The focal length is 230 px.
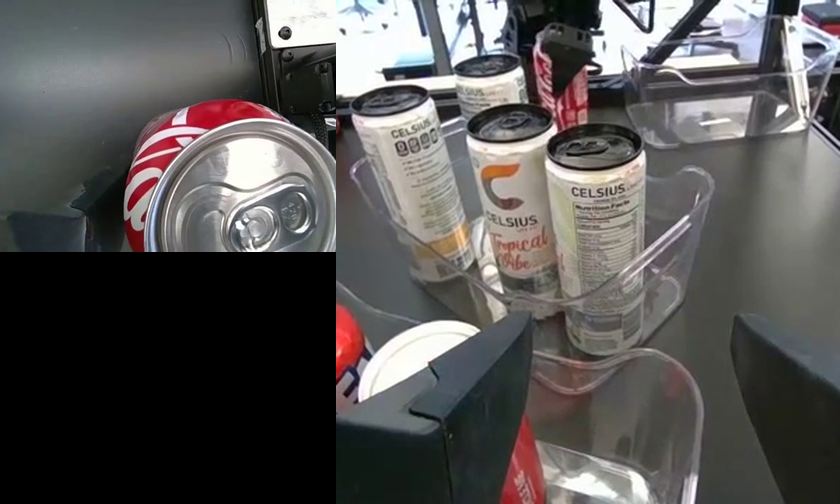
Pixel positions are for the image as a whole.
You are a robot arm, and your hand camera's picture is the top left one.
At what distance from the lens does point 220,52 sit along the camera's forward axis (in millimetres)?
172

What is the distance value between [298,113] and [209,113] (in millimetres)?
109

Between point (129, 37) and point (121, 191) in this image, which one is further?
point (129, 37)

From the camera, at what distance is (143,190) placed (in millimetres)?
67

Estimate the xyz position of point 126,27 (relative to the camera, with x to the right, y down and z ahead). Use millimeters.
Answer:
(-30, -70, 165)

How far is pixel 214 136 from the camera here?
0.061 m

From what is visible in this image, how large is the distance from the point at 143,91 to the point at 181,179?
117 mm

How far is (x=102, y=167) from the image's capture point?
0.172 metres

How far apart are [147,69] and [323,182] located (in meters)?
0.135

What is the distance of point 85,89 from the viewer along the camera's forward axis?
167mm

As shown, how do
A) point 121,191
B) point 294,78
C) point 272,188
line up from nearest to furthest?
point 272,188 < point 121,191 < point 294,78

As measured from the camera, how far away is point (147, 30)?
0.166 metres

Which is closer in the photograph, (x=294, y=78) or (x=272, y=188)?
(x=272, y=188)

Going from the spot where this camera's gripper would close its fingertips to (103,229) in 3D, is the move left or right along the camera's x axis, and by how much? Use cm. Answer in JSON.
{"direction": "left", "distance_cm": 3.8}

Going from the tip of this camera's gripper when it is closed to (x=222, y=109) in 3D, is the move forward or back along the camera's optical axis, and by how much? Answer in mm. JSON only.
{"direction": "back", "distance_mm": 36}

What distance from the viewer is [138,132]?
0.565ft

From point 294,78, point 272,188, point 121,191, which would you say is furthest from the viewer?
point 294,78

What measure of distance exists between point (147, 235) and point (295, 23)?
168 millimetres

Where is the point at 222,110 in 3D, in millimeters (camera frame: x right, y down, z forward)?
(17, -5, 72)

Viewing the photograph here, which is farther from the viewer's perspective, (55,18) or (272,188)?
(55,18)

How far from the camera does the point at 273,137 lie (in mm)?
62

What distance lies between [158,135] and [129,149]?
0.100m

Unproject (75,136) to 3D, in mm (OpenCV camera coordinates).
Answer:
(-67, 8, 169)

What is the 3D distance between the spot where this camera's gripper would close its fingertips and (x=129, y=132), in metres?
0.080

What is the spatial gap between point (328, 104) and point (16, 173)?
21.2cm

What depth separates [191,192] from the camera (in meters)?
0.061

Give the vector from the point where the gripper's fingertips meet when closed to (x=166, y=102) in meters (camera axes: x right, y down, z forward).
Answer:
(-0.018, -0.037, 0.063)
